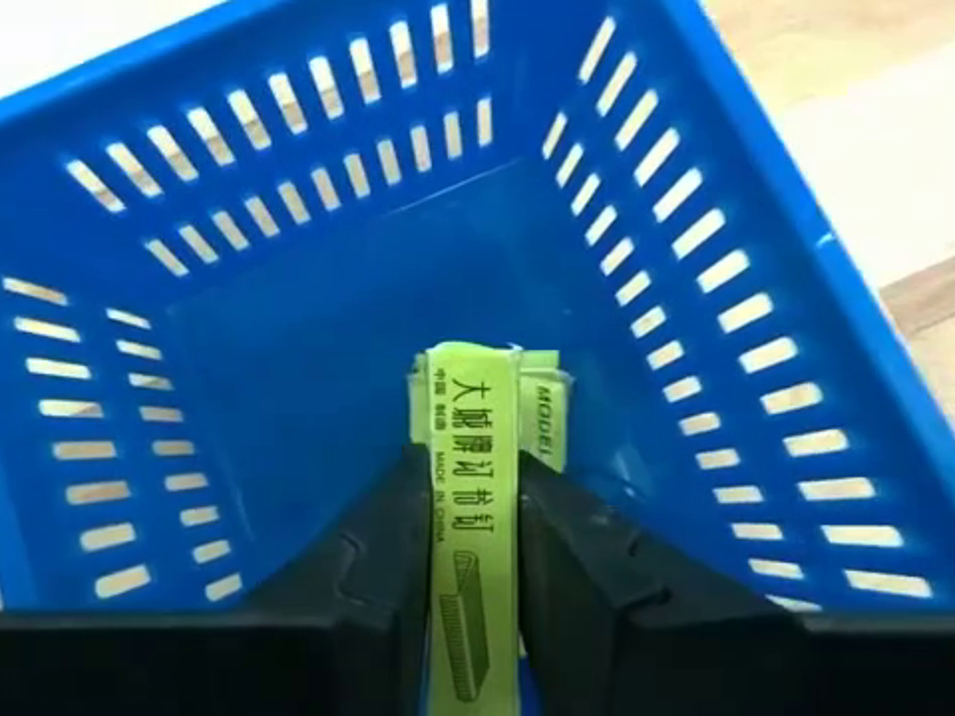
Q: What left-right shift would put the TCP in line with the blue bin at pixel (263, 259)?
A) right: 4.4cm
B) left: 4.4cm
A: B
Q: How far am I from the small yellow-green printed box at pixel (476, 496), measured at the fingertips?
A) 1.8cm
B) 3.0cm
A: A
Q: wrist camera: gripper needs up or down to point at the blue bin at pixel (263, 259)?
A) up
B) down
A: A
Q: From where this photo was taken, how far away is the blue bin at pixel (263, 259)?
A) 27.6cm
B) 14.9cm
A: B
